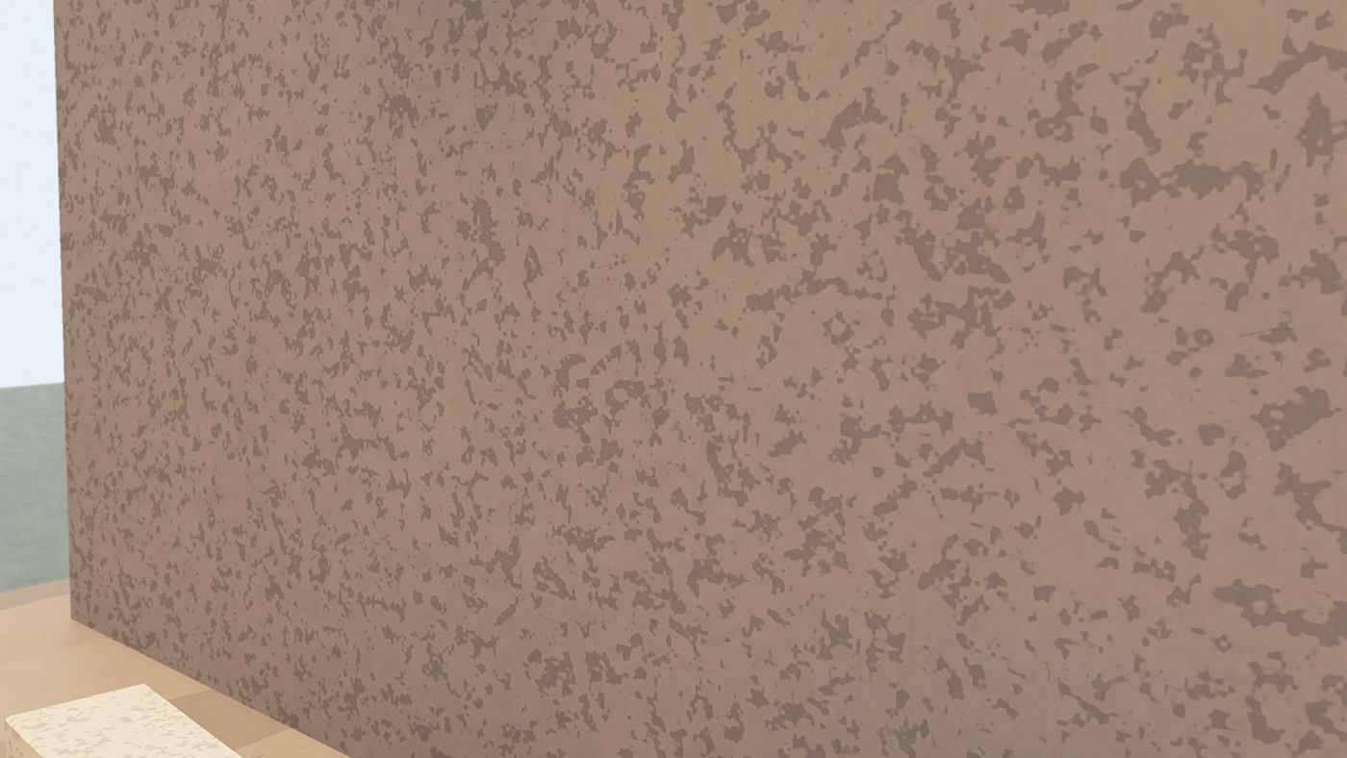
What distance separates the point at (666, 665) from the camera? I need it in millimeters.
Answer: 234
Figure out the depth difference between the point at (849, 290) and the closer point at (1183, 114)
I need it in millimeters.
Answer: 34
In terms of distance from the camera, does the point at (1058, 460) exceed the point at (158, 505)?
Answer: No.
Tell me the distance from the viewpoint to the point at (62, 565). I need it in millimeters.
Answer: 2530
Check: the point at (1335, 418) nearer than 79 mm to camera?
Answer: No.
how far is it the point at (158, 505) to the point at (62, 565)
I need it in millimeters.
Answer: 2463
